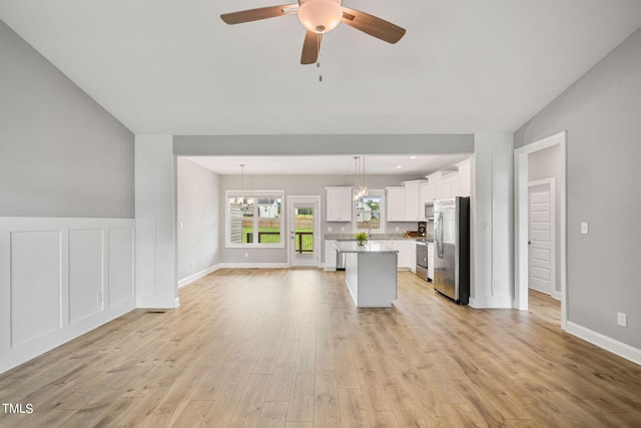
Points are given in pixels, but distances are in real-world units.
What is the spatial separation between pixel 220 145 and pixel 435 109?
3.06 metres

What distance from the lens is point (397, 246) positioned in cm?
812

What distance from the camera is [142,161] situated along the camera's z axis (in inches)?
184

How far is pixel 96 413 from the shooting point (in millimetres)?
2141

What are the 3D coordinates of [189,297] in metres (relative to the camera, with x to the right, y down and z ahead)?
(-2.24, 1.43, 5.37)

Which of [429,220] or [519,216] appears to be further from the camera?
[429,220]

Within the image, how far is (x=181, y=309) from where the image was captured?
465 cm

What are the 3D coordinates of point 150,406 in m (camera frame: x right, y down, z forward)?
(-1.20, 1.36, 2.21)

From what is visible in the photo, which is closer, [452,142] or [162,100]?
[162,100]

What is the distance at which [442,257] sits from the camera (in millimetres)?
5414

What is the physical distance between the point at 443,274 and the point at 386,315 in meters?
1.65

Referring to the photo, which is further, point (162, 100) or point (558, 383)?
point (162, 100)

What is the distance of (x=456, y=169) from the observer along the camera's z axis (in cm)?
714

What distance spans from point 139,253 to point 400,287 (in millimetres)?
4583

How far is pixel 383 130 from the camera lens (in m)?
4.57

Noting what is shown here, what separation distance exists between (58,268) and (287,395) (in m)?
2.81

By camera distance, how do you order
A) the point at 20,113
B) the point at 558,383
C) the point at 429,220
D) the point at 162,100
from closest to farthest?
1. the point at 558,383
2. the point at 20,113
3. the point at 162,100
4. the point at 429,220

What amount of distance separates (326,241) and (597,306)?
18.6 ft

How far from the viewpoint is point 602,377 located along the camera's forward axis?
8.50 ft

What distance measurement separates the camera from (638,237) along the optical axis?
288cm

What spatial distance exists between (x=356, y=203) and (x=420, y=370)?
6120 mm

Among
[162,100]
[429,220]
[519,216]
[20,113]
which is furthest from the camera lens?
[429,220]

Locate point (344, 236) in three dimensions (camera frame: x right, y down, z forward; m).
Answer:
(0.65, 0.61, 8.62)
